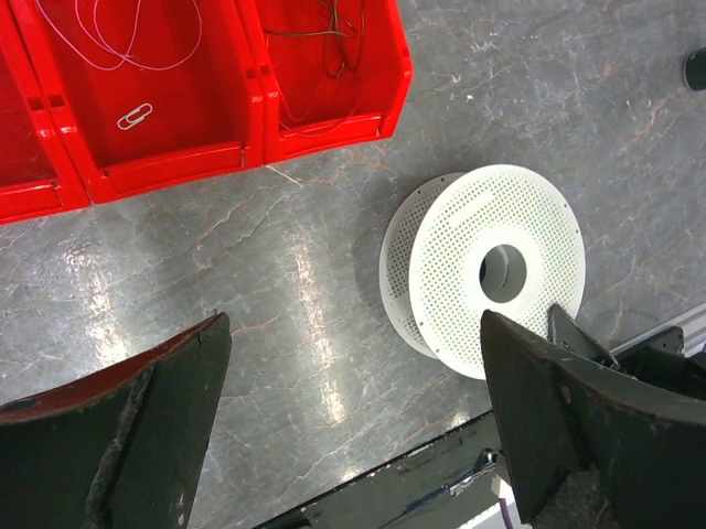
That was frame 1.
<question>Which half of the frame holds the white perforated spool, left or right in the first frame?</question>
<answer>Right</answer>
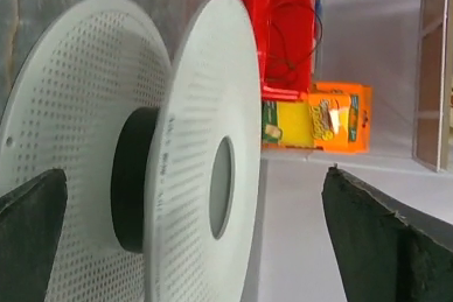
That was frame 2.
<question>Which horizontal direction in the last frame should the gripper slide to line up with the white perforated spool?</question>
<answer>Left</answer>
